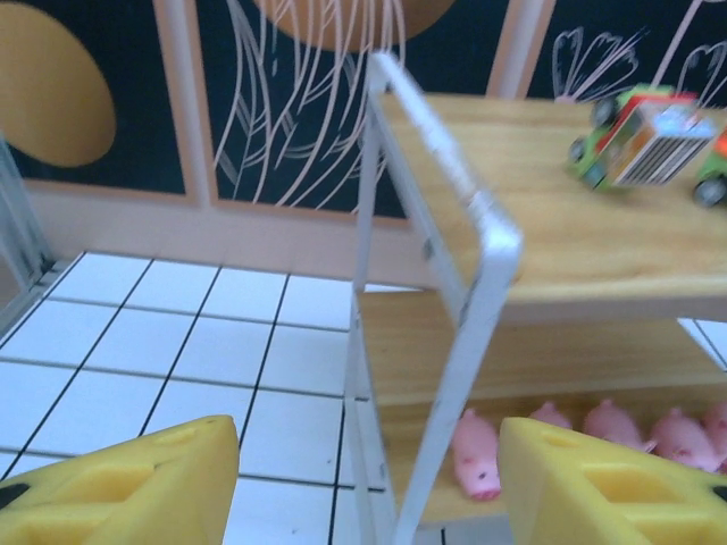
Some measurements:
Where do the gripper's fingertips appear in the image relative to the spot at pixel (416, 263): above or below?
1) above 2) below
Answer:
2)
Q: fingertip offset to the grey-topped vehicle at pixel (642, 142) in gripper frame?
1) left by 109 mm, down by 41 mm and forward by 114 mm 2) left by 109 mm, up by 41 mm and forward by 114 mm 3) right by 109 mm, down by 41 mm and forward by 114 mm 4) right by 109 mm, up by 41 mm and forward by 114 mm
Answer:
4)
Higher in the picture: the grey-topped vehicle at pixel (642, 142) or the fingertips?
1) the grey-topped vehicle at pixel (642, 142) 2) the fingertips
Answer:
1)
